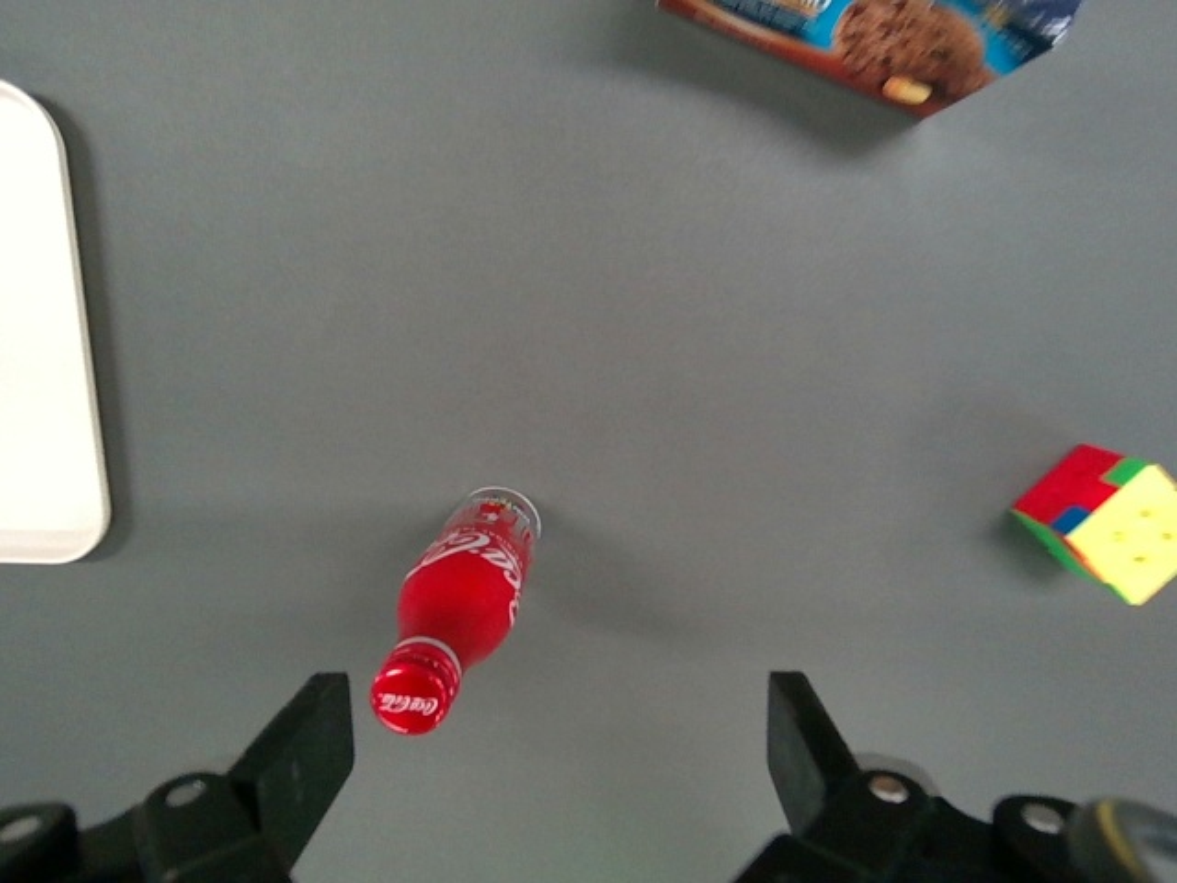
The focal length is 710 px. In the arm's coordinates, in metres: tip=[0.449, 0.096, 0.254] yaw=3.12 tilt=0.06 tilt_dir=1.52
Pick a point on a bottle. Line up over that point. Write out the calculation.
Bottle: pixel (457, 613)
Going straight down, the gripper lands at: (582, 447)
Offset right in the picture ≈ -0.048 m
Offset up in the picture ≈ -0.039 m
Picture right, in the arm's axes = (cos(yaw), sin(yaw)) = (cos(3.12), sin(3.12)) = (-1.000, 0.022)
Picture up, in the arm's axes = (-sin(yaw), cos(yaw)) = (-0.022, -1.000)
Move = offset right · picture right + offset up · picture up = -0.048 · (-1.000, 0.022) + (-0.039) · (-0.022, -1.000) = (0.049, 0.038) m
Goal = tip + move = (0.449, 0.096) + (0.049, 0.038) = (0.498, 0.134) m
Length of the move = √(0.049² + 0.038²) = 0.062 m
Lined up to begin with (within 0.02 m)? 0.062 ≥ 0.02, so no
